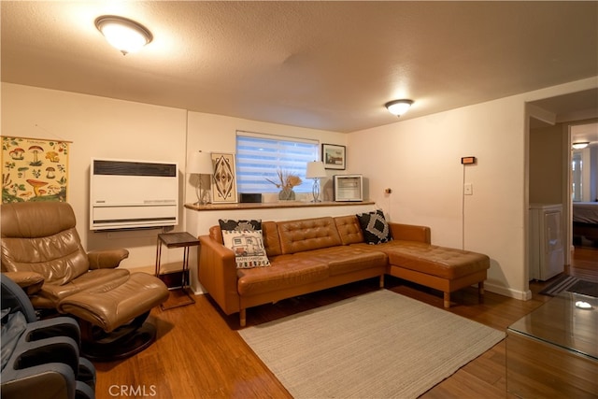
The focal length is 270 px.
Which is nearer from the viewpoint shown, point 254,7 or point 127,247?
point 254,7

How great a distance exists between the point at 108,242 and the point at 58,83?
1712 millimetres

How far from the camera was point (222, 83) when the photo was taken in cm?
263

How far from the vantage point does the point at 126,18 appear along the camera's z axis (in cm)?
163

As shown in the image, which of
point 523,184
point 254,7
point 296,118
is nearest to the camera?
point 254,7

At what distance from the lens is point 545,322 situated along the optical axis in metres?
1.86

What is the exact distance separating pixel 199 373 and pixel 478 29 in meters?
2.85

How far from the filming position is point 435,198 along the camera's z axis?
12.1 ft

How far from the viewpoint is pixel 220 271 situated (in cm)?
233

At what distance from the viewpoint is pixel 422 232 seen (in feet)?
12.2

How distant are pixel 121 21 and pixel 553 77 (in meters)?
3.48

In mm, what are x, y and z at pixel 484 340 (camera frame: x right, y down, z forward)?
(1456, 1108, 2125)

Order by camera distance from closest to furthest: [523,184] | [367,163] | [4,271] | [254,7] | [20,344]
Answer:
[20,344], [254,7], [4,271], [523,184], [367,163]

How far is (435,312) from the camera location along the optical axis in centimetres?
261

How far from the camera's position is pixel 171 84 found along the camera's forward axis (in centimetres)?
266

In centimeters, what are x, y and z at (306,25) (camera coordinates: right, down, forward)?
(4, -109, 170)

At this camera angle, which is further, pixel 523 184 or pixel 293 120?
pixel 293 120

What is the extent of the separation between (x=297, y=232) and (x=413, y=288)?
1575mm

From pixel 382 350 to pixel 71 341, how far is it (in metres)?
1.88

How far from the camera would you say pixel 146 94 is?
117 inches

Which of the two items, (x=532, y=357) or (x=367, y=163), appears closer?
(x=532, y=357)

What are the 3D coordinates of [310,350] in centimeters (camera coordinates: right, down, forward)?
(9, 112, 201)

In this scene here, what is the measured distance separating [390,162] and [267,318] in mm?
2975
